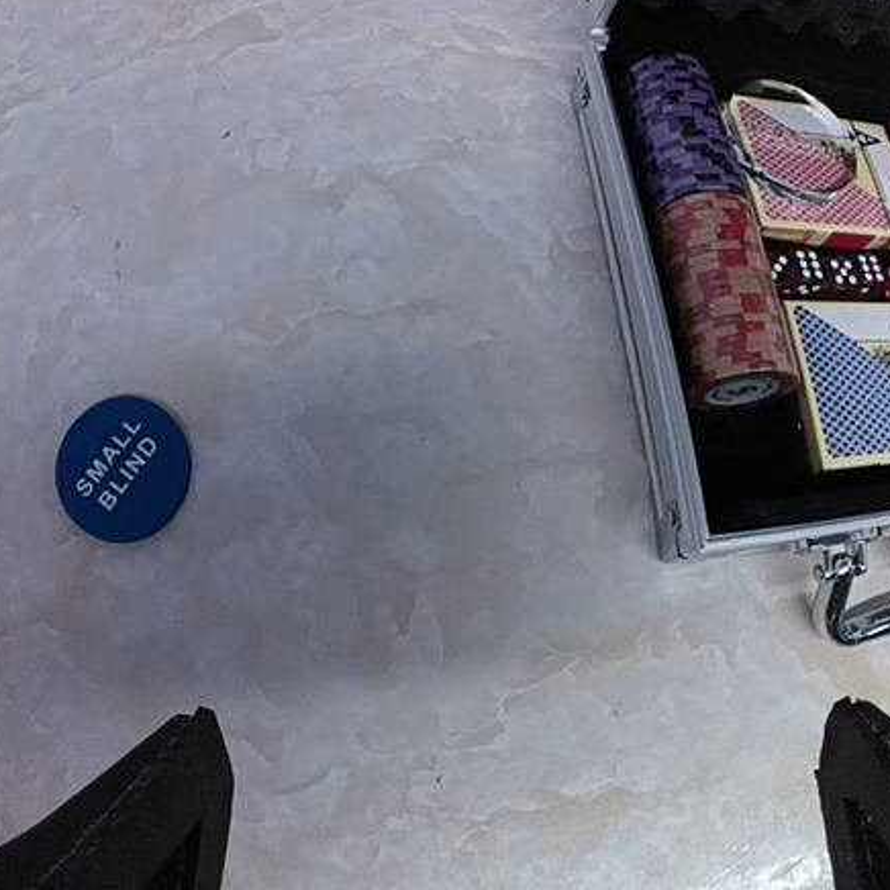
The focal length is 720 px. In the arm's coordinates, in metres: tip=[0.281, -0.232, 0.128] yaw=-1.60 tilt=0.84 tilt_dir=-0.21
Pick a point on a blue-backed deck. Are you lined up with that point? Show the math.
Blue-backed deck: pixel (884, 384)
Spot straight below the gripper: (444, 711)
Error right in the image ≈ 0.158 m
Error up in the image ≈ 0.105 m
Image right, in the arm's axes = (cos(yaw), sin(yaw)) = (cos(-1.60), sin(-1.60)) = (-0.029, -1.000)
Image up, in the arm's axes = (-sin(yaw), cos(yaw)) = (1.000, -0.029)
Move = error right · image right + error up · image up = 0.158 · (-0.029, -1.000) + 0.105 · (1.000, -0.029) = (0.100, -0.161) m
New position = tip + move = (0.281, -0.232) + (0.100, -0.161) = (0.381, -0.393) m
Distance to move = √(0.100² + (-0.161)²) = 0.190 m
Lined up (within 0.02 m)? 0.190 ≥ 0.02, so no
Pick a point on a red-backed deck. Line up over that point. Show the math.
Red-backed deck: pixel (815, 170)
Spot straight below the gripper: (444, 711)
Error right in the image ≈ 0.144 m
Error up in the image ≈ 0.196 m
Image right, in the arm's axes = (cos(yaw), sin(yaw)) = (cos(-1.60), sin(-1.60)) = (-0.029, -1.000)
Image up, in the arm's axes = (-sin(yaw), cos(yaw)) = (1.000, -0.029)
Move = error right · image right + error up · image up = 0.144 · (-0.029, -1.000) + 0.196 · (1.000, -0.029) = (0.192, -0.150) m
New position = tip + move = (0.281, -0.232) + (0.192, -0.150) = (0.473, -0.382) m
Distance to move = √(0.192² + (-0.150)²) = 0.244 m
Lined up already (within 0.02 m)? 0.244 ≥ 0.02, so no
